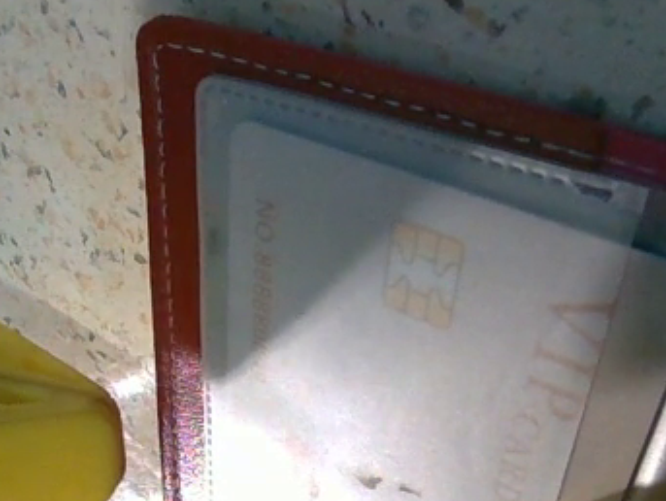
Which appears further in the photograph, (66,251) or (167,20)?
(66,251)

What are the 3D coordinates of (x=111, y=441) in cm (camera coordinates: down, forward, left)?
(2.8, 11.2, 3.2)

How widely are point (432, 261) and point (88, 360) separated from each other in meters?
0.089

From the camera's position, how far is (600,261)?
7.1cm

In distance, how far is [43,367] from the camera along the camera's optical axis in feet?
0.377

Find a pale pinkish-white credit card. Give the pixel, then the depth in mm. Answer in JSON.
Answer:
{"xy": [430, 399], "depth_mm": 89}

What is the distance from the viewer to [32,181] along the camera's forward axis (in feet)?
0.452

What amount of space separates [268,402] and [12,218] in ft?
0.227

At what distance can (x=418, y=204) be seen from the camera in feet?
0.265

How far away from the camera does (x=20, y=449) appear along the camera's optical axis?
10.0 cm

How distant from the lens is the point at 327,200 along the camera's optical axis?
8.8 cm

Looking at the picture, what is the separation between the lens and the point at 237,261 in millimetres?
101

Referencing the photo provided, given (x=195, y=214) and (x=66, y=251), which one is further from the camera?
(x=66, y=251)

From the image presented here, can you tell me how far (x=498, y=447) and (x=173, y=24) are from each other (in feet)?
0.218

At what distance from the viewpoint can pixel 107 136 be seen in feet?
0.394

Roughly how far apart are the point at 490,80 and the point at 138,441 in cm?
10.3

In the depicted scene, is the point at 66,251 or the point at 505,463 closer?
the point at 505,463

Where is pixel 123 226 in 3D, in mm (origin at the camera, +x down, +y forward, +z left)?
(-4, 126, 34)
